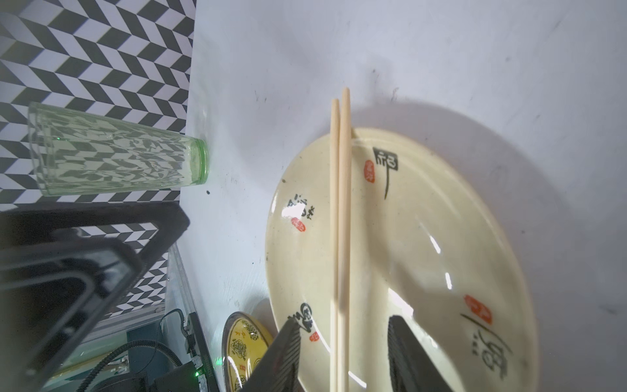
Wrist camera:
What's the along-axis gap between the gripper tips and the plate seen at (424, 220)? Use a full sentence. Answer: For the fingertips to be even with the plate seen at (424, 220), the arm must advance 0.6 inches.
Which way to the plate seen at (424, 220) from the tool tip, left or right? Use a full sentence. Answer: Compared with the jaws, the plate seen at (424, 220) is off to the right.
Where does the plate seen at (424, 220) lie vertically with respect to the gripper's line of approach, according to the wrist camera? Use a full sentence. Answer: In the wrist view, the vertical jog that puts the tool tip in line with the plate seen at (424, 220) is 1.7 inches up.
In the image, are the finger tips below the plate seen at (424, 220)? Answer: Yes.
